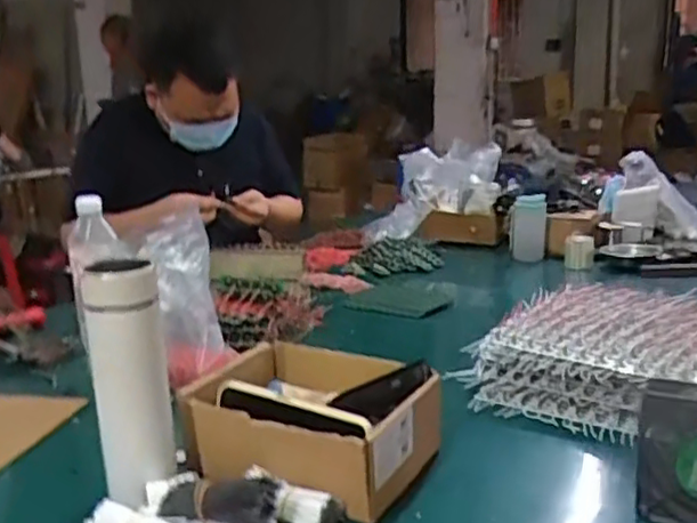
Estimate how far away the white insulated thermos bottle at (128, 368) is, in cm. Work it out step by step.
Edges: (117, 259), (142, 504)
Real size ≈ 22.3 cm
Apparent size = √((142 - 117)² + (504 - 259)²) = 246 px
Focal length ≈ 730 px
Depth = focal length · real size / apparent size = 730 · 22.3 / 246 = 66.2 cm
